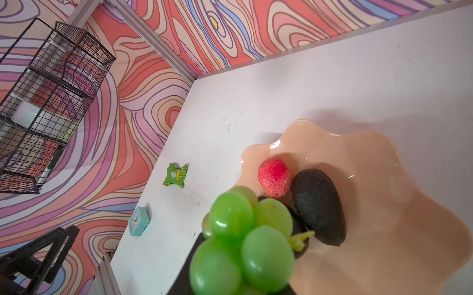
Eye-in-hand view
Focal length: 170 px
Were this image turned on its side counterclockwise, would the green packet seen at (x=176, y=173) be shown below or above the avocado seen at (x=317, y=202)?
Below.

Would moving the avocado leftward in the camera view bring it horizontally closer to the green packet seen at (x=176, y=173)?
Yes.

If a sensor reports each object's distance from the lens in meters, which reading would be higher, the green packet seen at (x=176, y=173) or the avocado?
The green packet.

